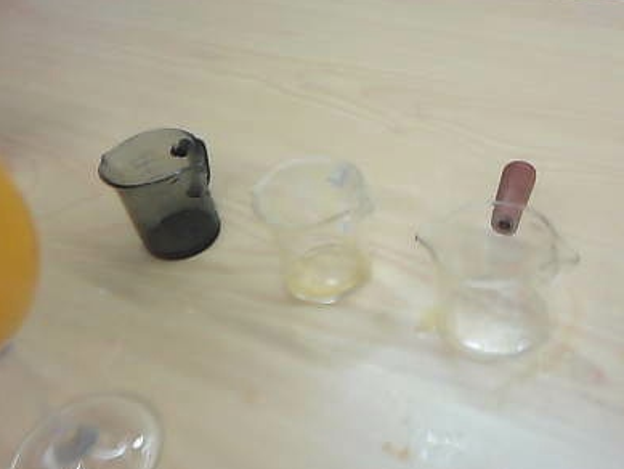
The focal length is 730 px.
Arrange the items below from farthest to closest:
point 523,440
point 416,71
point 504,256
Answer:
1. point 416,71
2. point 504,256
3. point 523,440

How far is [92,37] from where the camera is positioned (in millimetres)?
732

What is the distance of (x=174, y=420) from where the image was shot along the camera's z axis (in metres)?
0.367

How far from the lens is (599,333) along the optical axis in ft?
1.158

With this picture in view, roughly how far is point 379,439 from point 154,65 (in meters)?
0.445

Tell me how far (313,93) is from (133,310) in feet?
0.777

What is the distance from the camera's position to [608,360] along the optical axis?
0.340 metres

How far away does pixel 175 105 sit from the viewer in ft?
1.979

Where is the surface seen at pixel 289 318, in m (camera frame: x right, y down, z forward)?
(-0.012, 0.047, 0.403)

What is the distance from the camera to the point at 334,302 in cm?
40.5

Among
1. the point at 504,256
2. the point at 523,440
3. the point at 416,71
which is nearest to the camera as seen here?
the point at 523,440

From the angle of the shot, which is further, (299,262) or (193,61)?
(193,61)

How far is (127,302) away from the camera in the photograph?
438 mm

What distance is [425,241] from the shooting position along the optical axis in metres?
0.427

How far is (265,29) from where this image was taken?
0.678 metres

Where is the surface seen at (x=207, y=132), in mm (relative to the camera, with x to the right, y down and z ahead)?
(-79, -78, 564)

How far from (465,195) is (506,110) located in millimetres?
97

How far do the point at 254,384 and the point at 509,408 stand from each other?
128 millimetres

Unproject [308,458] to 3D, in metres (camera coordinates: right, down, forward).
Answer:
(-0.001, 0.103, 0.335)

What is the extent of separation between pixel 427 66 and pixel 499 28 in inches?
3.09

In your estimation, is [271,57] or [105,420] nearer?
[105,420]

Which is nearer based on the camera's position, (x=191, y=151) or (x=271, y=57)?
(x=191, y=151)

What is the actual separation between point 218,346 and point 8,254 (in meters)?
0.156
